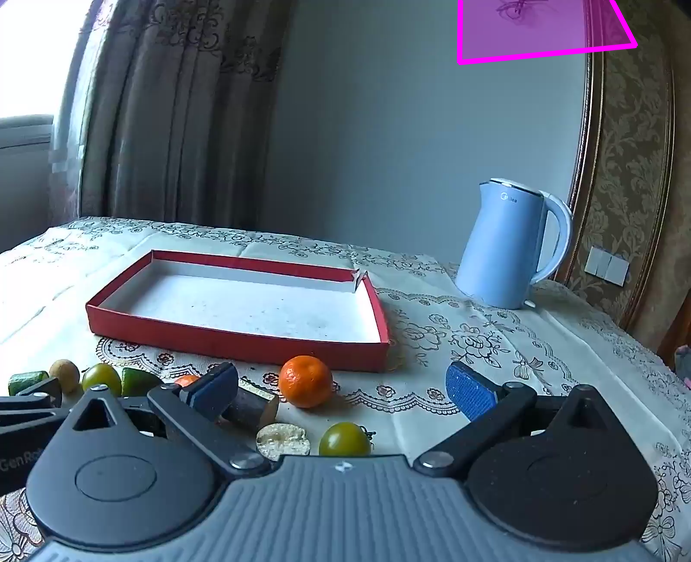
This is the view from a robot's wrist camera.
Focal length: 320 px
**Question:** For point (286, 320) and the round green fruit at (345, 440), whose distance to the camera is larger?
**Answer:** Point (286, 320)

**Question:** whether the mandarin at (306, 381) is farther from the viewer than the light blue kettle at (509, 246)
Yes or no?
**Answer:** No

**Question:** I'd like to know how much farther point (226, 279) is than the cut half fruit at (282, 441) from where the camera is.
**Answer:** 0.258 metres

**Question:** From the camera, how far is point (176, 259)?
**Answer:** 0.424 metres

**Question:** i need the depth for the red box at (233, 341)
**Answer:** 0.276 metres

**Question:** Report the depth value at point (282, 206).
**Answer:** 1.358 metres

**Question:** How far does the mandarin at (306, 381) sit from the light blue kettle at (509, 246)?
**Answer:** 0.459 metres

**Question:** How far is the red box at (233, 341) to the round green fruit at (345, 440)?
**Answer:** 0.138 metres

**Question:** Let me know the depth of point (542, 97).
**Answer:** 0.831 metres

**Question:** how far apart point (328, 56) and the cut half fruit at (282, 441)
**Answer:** 1.408 metres

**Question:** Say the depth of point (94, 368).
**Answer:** 0.189 metres

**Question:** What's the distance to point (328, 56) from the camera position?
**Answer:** 1.101 metres

